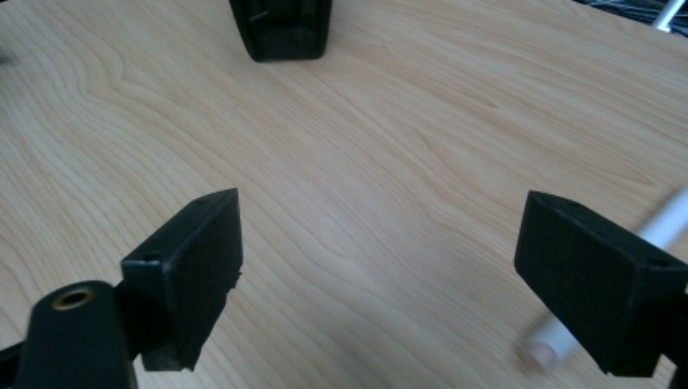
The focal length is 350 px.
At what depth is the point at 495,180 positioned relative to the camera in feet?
0.659

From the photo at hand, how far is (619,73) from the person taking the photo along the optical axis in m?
0.264

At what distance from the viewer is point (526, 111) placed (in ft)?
0.780

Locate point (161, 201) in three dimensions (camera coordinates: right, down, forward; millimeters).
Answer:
(-100, 4, 192)

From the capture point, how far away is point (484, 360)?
0.473ft

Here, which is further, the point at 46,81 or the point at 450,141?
the point at 46,81

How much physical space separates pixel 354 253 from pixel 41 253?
155 mm

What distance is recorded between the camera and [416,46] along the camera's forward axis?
0.287 m

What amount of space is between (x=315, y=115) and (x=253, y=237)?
9.7 centimetres

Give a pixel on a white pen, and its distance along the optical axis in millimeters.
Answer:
(559, 339), 138 millimeters

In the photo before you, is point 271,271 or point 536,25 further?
point 536,25

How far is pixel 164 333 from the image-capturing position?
0.064 metres

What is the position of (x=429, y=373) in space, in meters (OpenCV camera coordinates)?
(0.034, 0.072, 0.141)

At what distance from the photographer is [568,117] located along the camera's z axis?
234 mm

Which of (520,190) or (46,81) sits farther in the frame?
(46,81)

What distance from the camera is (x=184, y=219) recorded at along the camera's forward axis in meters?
0.077

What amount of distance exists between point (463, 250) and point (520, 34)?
0.224 metres

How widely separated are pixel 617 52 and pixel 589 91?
6.6 centimetres
